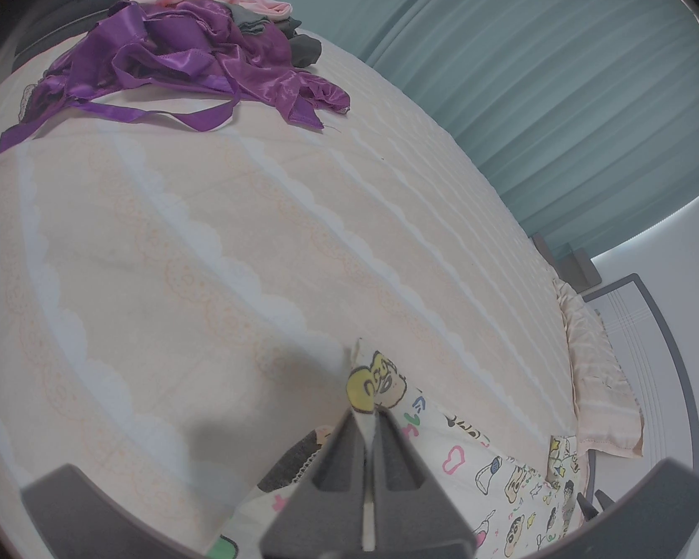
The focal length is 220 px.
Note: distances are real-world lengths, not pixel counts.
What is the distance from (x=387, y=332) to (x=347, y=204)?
10.5 cm

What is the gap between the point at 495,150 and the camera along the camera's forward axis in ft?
2.945

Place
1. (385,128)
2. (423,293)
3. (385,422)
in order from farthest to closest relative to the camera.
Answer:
(385,128) > (423,293) > (385,422)

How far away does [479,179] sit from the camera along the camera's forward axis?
0.638 metres

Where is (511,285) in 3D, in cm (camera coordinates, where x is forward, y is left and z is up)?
(32.3, -28.7, -0.7)

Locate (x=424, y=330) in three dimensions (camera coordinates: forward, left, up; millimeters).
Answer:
(152, -55, -38)

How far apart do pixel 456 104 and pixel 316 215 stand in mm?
1237

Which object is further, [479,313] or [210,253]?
[479,313]

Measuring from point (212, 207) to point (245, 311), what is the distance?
65 millimetres

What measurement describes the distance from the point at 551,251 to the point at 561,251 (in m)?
0.066

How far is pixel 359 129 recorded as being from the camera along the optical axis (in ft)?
0.877

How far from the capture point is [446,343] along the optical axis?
16.0 cm

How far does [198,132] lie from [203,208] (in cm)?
8.0

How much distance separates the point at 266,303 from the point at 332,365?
46mm

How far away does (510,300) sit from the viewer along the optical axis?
288 mm

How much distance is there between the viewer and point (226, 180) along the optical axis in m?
0.123

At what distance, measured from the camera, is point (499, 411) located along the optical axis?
159mm

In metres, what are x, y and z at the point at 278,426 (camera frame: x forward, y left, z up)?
(0.080, 0.032, -0.063)

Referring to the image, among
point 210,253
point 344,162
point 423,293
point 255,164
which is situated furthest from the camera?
point 344,162

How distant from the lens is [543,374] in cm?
26.0

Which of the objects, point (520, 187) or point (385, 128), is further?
point (520, 187)

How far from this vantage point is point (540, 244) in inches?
40.32

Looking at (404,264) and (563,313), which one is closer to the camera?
(404,264)
